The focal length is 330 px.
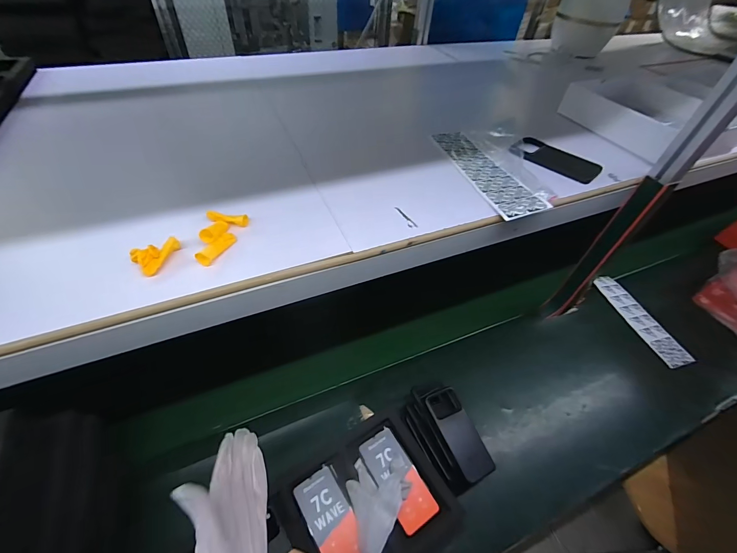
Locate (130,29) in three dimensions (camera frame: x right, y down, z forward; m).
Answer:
(-1.236, -1.281, 1.705)

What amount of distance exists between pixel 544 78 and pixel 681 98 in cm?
57.0

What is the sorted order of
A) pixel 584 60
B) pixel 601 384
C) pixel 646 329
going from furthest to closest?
pixel 584 60
pixel 646 329
pixel 601 384

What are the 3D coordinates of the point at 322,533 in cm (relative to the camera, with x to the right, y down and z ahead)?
(-7.6, 42.7, 54.7)

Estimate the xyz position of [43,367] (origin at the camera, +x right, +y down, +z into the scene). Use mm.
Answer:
(-509, 143, 516)

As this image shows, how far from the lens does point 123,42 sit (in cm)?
172.8

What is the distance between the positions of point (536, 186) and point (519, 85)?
3.227 ft

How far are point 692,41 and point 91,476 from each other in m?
2.699

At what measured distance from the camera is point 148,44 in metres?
1.784

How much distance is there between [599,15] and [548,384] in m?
1.241

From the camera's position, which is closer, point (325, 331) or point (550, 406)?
point (550, 406)

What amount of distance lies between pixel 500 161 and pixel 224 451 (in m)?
0.668

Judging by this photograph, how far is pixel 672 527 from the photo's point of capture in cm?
89.1

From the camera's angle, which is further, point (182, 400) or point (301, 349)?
point (301, 349)

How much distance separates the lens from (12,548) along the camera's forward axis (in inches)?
14.50

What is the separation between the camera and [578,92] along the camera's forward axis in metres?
0.771

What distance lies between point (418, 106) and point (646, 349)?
1.183 metres

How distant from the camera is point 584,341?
951 mm

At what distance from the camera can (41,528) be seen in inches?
16.52

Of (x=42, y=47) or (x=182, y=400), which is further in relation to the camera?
(x=42, y=47)

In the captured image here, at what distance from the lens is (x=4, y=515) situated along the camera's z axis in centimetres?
36.8

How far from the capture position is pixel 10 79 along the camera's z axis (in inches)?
29.45

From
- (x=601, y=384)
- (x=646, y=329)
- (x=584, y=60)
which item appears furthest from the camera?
(x=584, y=60)
